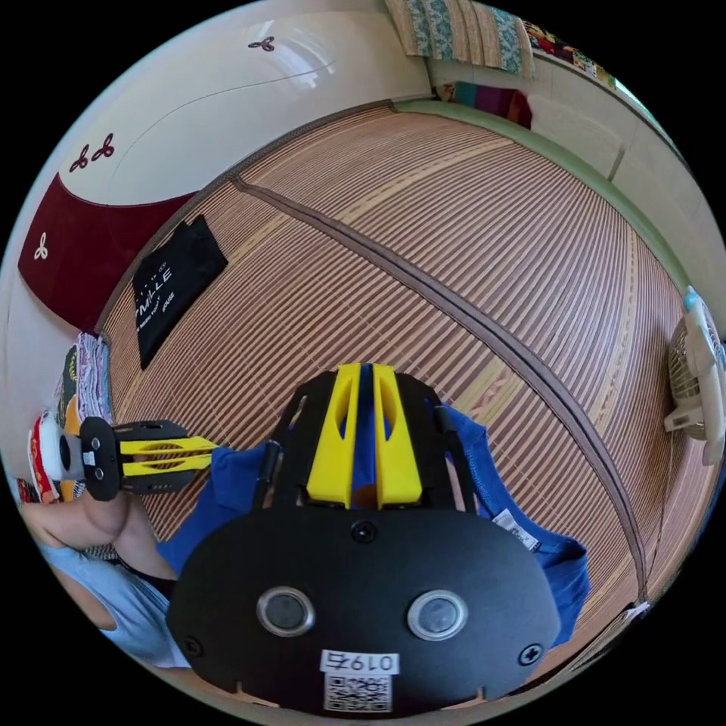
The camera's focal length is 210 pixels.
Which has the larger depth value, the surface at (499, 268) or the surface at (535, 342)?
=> It's the surface at (499, 268).
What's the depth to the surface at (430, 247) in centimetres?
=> That's 34.1 centimeters.
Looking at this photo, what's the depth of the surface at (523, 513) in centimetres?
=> Estimated at 20.1 centimeters.
